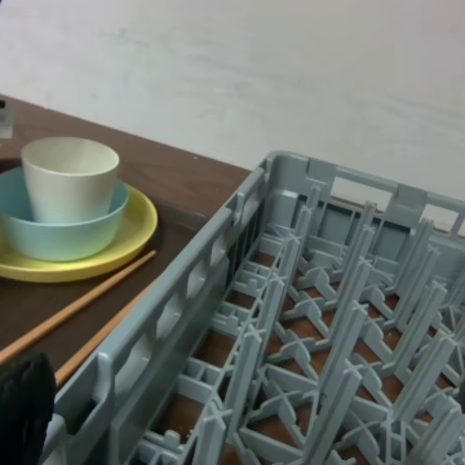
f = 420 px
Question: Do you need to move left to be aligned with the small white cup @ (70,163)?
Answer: yes

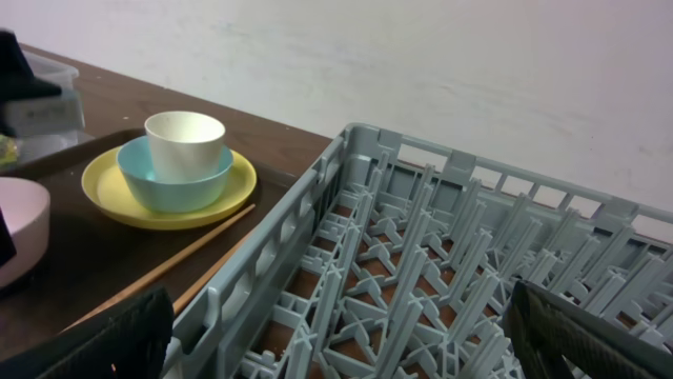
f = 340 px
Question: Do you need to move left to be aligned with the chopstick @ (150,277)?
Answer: yes

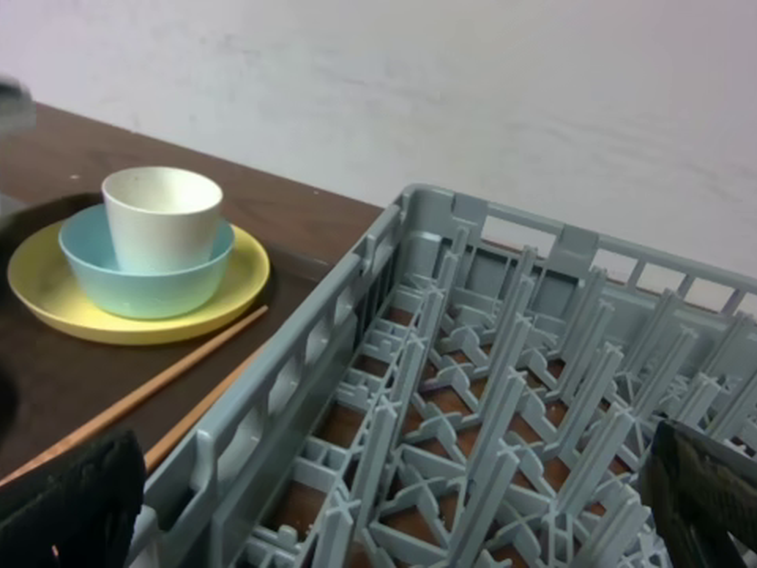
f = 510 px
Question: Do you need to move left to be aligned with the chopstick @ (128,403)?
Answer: yes

